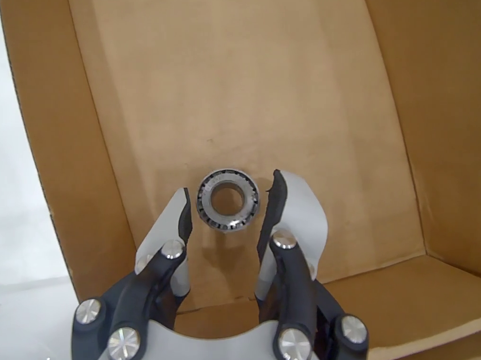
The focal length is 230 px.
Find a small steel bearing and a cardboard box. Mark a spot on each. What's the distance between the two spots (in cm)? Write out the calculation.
Small steel bearing: pixel (236, 180), depth ≈ 13.3 cm
Cardboard box: pixel (377, 76), depth ≈ 14.0 cm
Offset across the image ≈ 11.4 cm
Depth offset = 14.0 − 13.3 = 0.7 cm
Distance = √(offset across the image² + depth offset²) = √(11.4² + 0.7²) = 11.4 cm
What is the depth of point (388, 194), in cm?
14.6
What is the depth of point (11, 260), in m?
0.19
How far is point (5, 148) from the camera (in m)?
0.18
